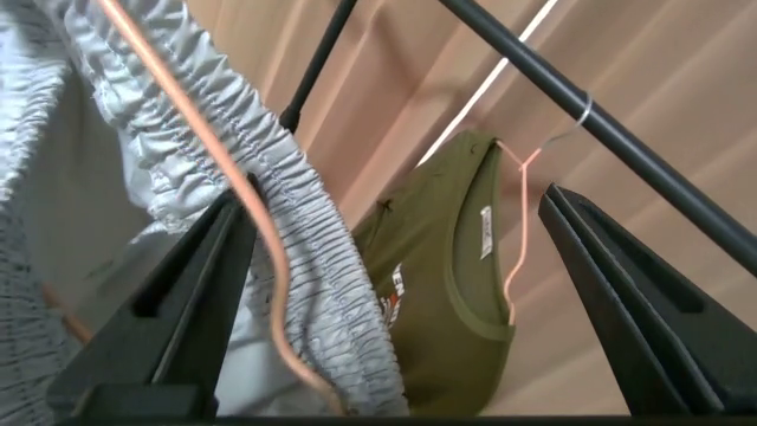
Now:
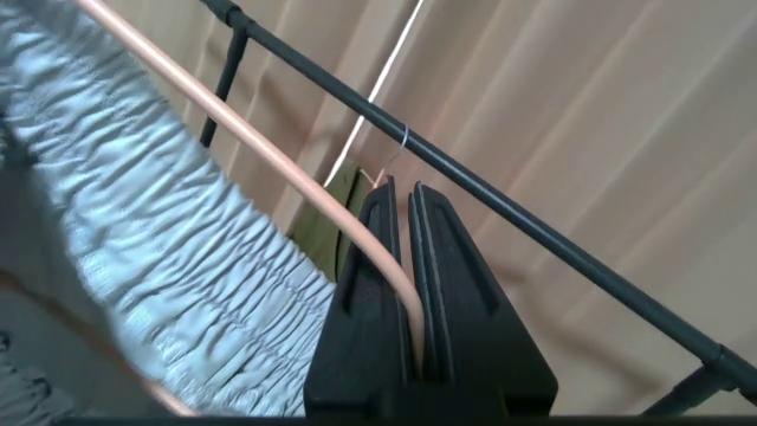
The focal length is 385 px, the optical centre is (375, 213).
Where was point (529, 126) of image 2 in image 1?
[747, 109]
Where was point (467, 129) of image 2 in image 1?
[645, 104]
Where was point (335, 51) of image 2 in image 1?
out of view
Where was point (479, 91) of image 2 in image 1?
[679, 54]
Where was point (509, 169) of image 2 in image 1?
[693, 164]
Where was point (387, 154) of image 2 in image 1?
[521, 122]
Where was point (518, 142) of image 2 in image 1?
[720, 130]
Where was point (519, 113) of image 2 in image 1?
[737, 89]
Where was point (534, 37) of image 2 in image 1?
out of view
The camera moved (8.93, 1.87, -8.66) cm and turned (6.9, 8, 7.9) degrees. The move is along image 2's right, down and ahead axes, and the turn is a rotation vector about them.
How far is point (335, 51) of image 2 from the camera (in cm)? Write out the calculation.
Same point in image 1: out of view, so can't triangulate
Depth ≈ 60.7 cm
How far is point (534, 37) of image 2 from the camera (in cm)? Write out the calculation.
Same point in image 1: out of view, so can't triangulate
Depth ≈ 48.2 cm
